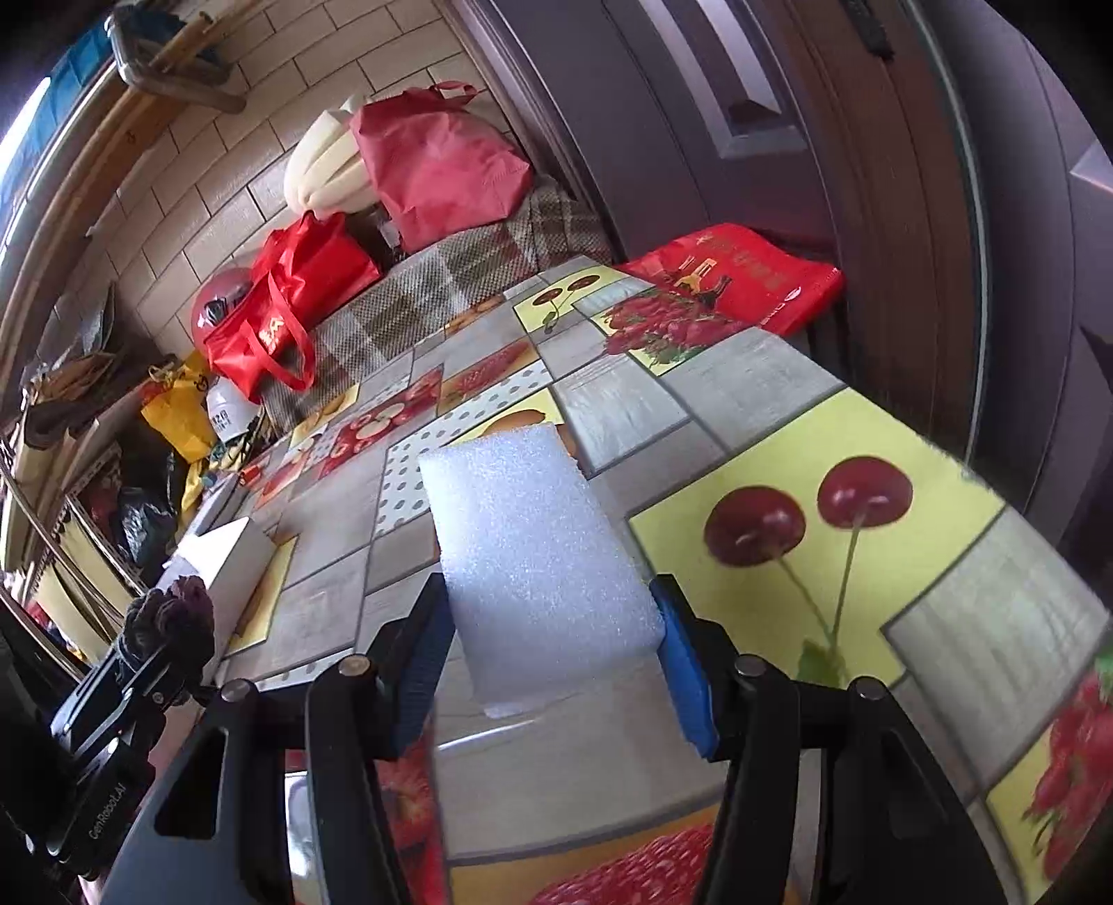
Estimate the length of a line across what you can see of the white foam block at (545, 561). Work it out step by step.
Physical size ≈ 4.8 cm
Endpoints: (448, 589), (618, 541)
Size in pixels = √((618 − 448)² + (589 − 541)²) = 177 px
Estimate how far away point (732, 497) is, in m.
0.16
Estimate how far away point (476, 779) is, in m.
0.12
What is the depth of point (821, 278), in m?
0.41
